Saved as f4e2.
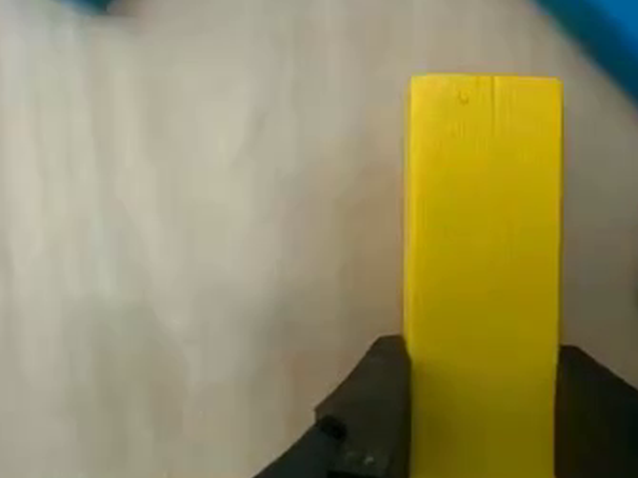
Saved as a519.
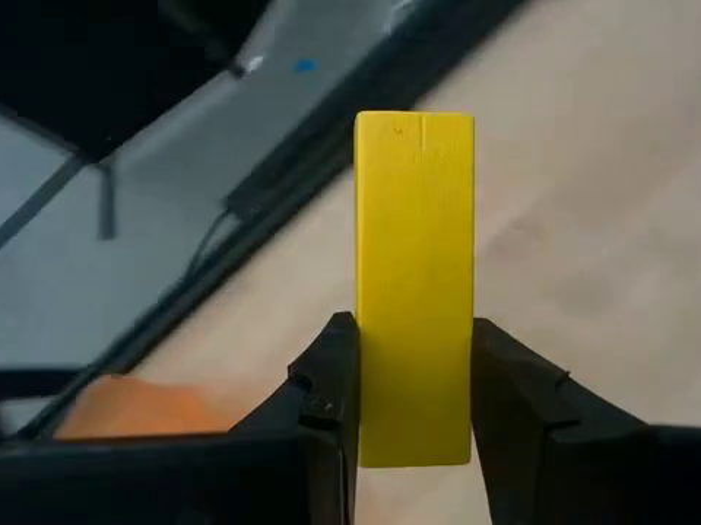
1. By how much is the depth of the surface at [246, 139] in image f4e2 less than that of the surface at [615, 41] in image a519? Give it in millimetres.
208mm
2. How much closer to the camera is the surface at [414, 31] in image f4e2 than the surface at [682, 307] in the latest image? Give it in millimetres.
165mm
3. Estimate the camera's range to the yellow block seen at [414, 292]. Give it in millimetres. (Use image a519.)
About 93mm
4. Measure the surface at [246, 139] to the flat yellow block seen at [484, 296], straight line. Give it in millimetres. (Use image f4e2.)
About 49mm
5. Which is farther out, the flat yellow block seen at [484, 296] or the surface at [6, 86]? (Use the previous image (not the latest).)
The surface at [6, 86]
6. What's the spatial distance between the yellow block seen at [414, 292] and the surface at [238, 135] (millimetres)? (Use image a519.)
About 1438mm
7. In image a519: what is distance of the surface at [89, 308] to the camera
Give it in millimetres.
About 1473mm
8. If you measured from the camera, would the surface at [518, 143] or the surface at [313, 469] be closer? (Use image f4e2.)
The surface at [313, 469]
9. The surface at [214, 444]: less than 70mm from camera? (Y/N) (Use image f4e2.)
N
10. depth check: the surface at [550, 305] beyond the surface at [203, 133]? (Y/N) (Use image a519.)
N
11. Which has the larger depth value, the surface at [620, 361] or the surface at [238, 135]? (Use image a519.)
The surface at [238, 135]
